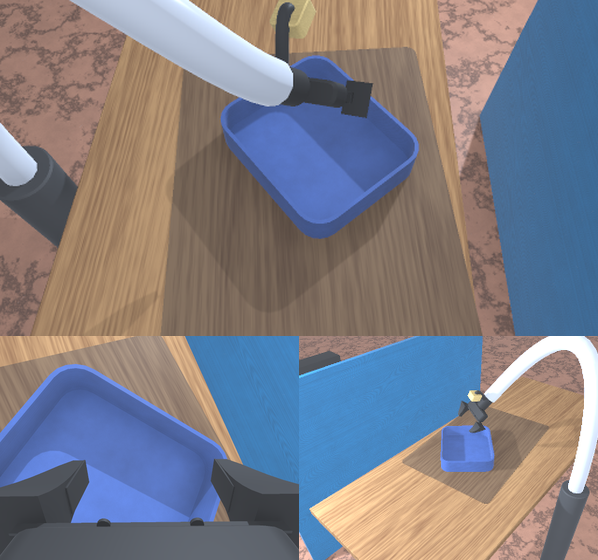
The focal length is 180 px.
Determine whether the tray located at (115, 449) is located at a distance greater than 13 cm from the camera. Answer: Yes.
Work out how far point (104, 346) is from the camera's viewpoint. Report lengths in cm. Answer: Approximately 28.0 cm.
How far is point (106, 399) from where the picture was taken, in cm? Answer: Approximately 25.4 cm.
Tell me if point (239, 343) is beyond 100 cm from the camera. Answer: No.
Is point (13, 365) more than 50 cm from where the picture was taken? Answer: No.
Which is nearer to the camera, would you say: point (118, 466) or point (209, 379)? Answer: Point (118, 466).
